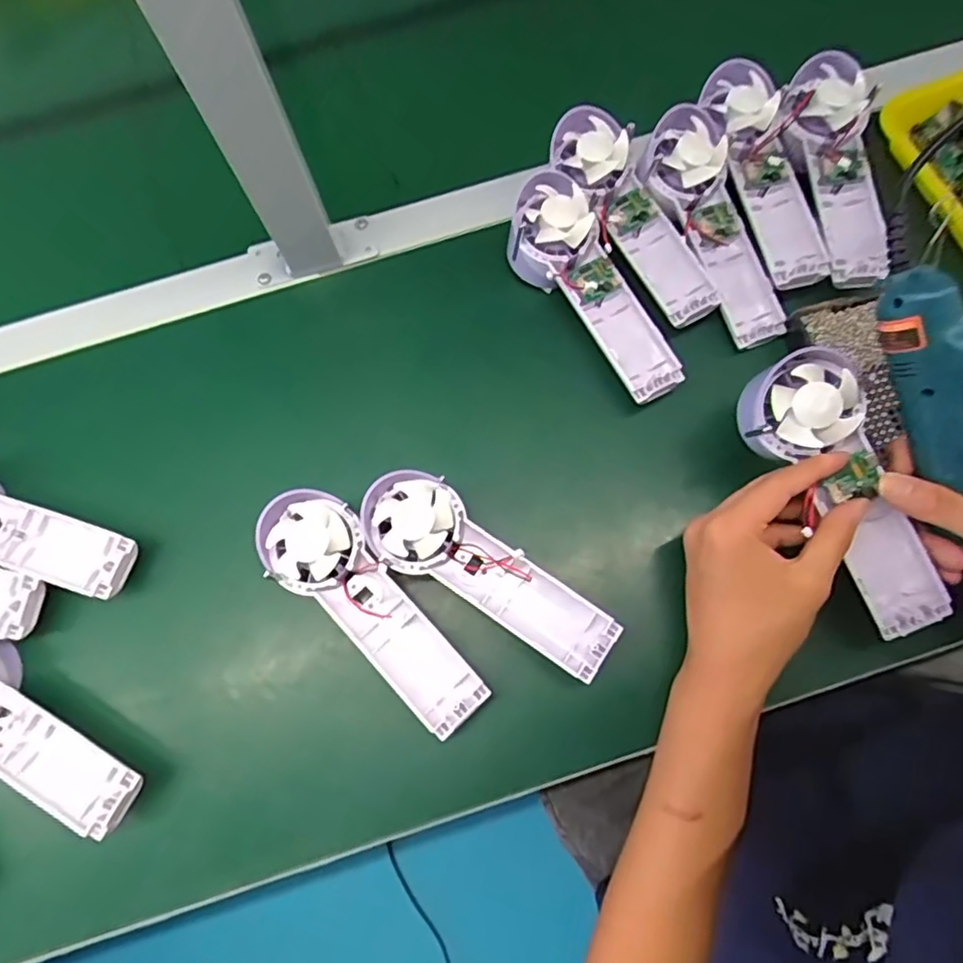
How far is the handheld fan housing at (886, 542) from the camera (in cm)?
36.6
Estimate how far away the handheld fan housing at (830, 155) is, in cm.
46.6
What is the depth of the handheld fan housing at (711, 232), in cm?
46.1
